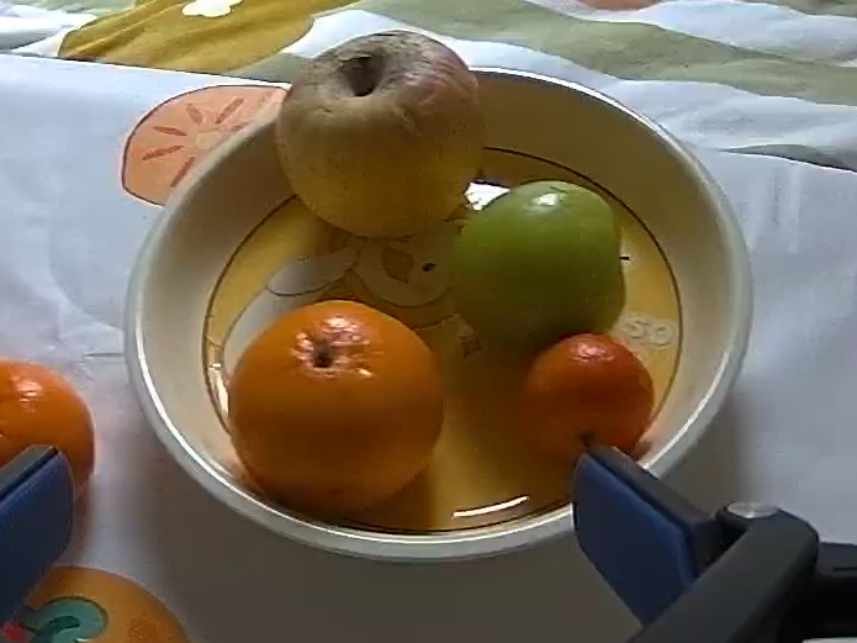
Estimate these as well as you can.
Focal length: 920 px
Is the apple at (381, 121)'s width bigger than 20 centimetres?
No.
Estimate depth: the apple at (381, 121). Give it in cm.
28.9 centimetres.
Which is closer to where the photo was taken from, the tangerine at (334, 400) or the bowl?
The tangerine.
